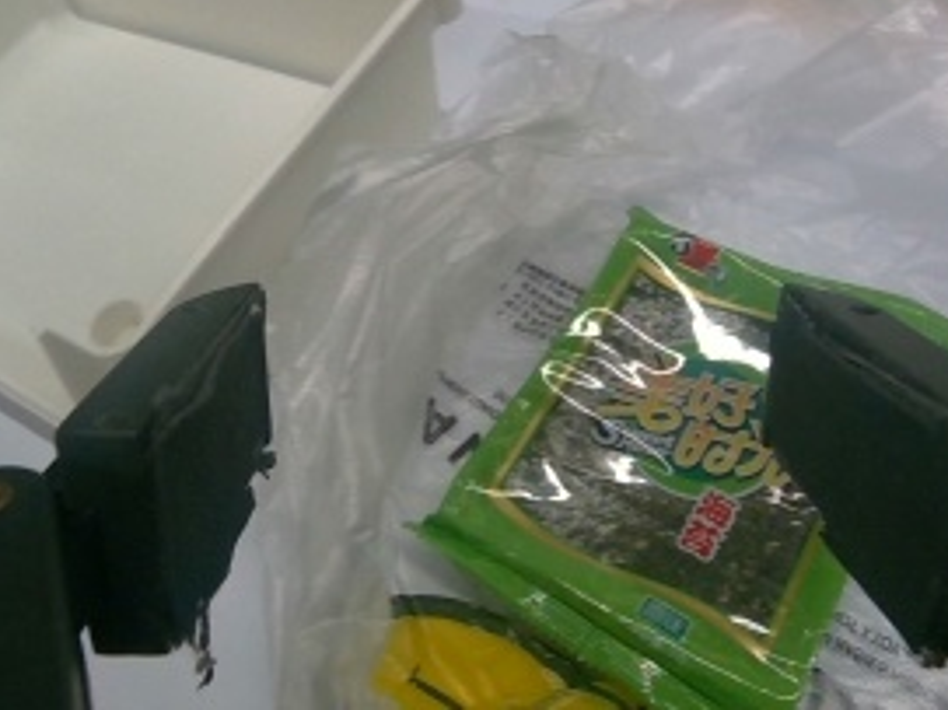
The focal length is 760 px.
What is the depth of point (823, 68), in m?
0.255
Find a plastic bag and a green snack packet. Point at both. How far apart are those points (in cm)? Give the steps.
Plastic bag: at (869, 117), depth ≈ 23.4 cm
Green snack packet: at (627, 519), depth ≈ 21.5 cm
Offset in the image plane ≈ 14.3 cm
Depth offset = 23.4 − 21.5 = 1.9 cm
Distance = √(offset in the image plane² + depth offset²) = √(14.3² + 1.9²) = 14.4 cm
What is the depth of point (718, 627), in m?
0.195
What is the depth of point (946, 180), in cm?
22.6
